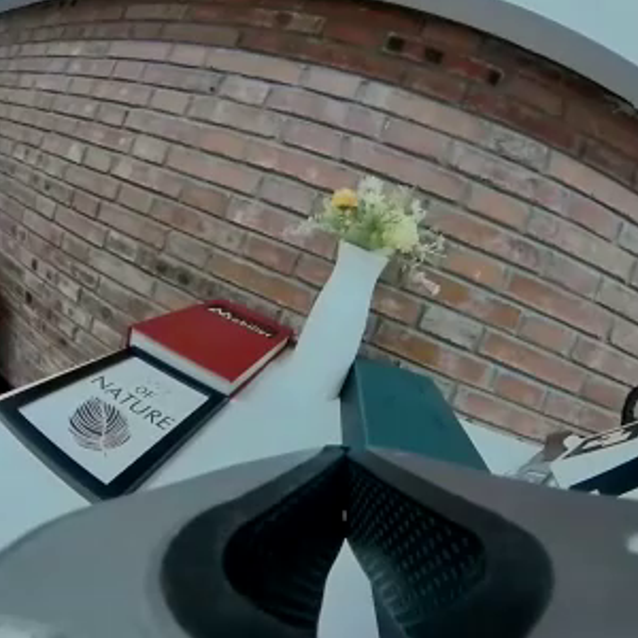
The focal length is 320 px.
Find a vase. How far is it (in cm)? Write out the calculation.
Position in the image: (328, 343)
Endpoints: (312, 313), (363, 334)
Apparent span = √((363 - 312)² + (334 - 313)²) = 55 px
True span ≈ 8.4 cm
Depth = focal length × true span / apparent span = 320 × 8.4 / 55 = 48.9 cm
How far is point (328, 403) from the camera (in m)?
0.478
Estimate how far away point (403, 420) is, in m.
0.371
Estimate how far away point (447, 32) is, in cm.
49.8
